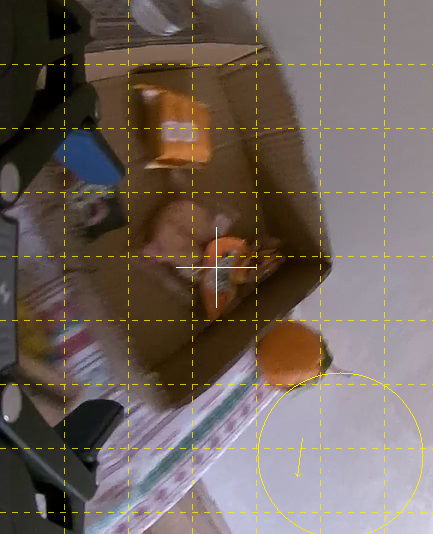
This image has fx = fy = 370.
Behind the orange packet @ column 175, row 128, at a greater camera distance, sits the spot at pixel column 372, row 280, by 11 cm.
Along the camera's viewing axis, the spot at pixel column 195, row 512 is 116 cm out.
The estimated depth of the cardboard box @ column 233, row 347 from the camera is 31 cm.
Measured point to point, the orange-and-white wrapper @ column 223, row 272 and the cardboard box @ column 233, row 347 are 7 cm apart.
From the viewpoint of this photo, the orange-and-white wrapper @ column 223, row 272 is 34 cm away.
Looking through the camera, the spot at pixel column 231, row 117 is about 39 cm away.
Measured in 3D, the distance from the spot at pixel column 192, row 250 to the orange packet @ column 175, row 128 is 10 cm.
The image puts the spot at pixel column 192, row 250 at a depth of 31 cm.
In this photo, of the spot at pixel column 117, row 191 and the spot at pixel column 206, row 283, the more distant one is the spot at pixel column 206, row 283.
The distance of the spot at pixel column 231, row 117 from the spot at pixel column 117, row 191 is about 18 cm.
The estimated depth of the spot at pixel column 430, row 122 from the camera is 28 cm.
